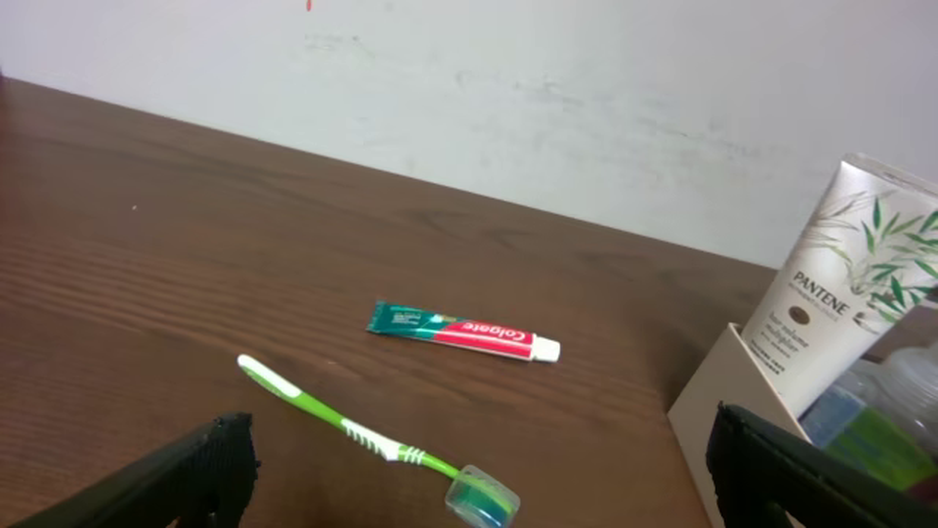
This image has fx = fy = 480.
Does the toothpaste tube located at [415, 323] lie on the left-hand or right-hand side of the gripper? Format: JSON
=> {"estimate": "left"}
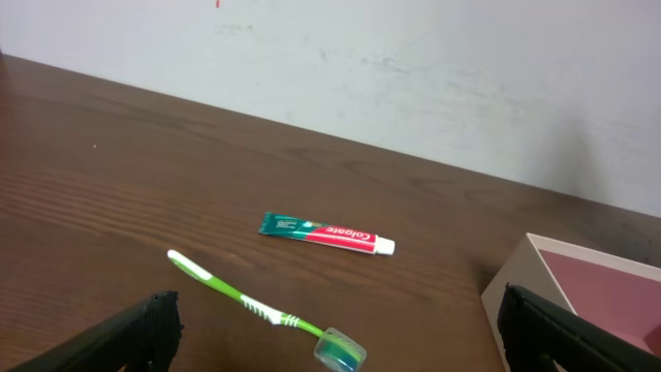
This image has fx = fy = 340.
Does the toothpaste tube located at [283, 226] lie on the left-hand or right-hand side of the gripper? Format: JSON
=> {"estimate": "left"}
